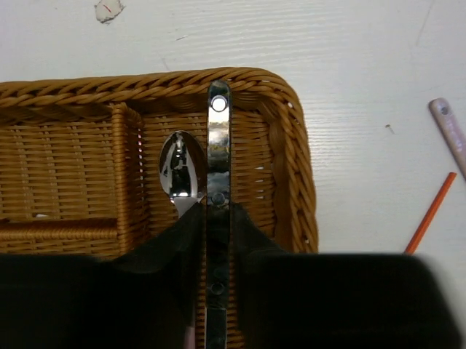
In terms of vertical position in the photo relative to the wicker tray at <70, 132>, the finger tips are further down.
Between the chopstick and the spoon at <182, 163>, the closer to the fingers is the spoon.
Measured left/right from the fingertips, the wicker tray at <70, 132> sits 13.1 centimeters left.
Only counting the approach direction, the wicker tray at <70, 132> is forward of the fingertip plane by 10.2 centimeters.
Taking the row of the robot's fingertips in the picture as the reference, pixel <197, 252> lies below it.
